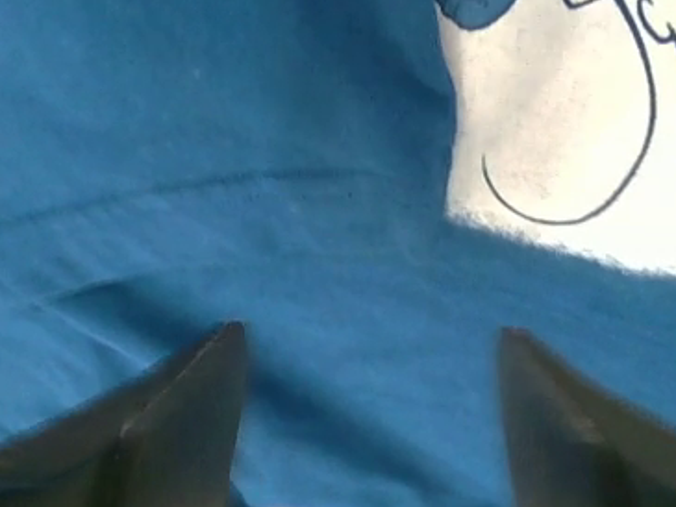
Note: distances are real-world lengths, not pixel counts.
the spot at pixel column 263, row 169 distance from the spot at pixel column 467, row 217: 5.2cm
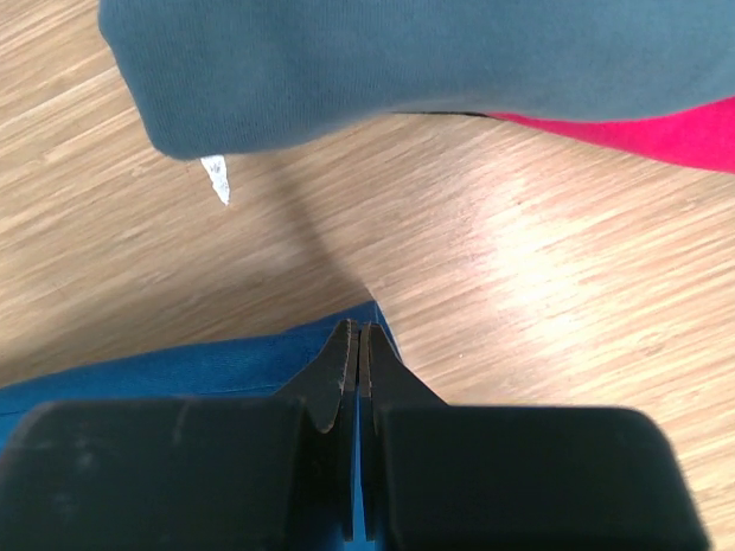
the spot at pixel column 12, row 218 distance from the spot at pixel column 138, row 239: 5.8cm
